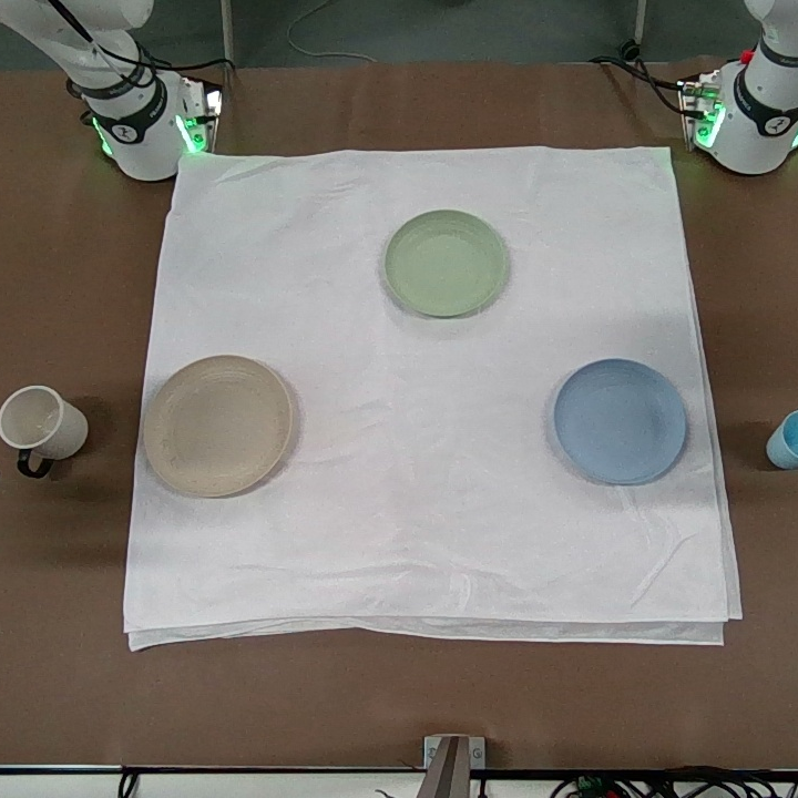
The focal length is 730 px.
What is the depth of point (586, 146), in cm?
129.7
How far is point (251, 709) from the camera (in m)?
0.985
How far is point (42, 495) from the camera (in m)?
1.100
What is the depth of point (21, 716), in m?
0.984
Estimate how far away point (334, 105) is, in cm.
135.0
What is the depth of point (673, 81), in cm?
130.5
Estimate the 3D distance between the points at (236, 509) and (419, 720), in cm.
39.5
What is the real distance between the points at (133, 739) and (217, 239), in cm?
77.0
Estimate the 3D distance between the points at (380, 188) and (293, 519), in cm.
58.3
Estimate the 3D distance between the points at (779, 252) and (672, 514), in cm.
49.7
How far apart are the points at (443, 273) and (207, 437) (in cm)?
45.6
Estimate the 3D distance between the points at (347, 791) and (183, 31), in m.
2.436
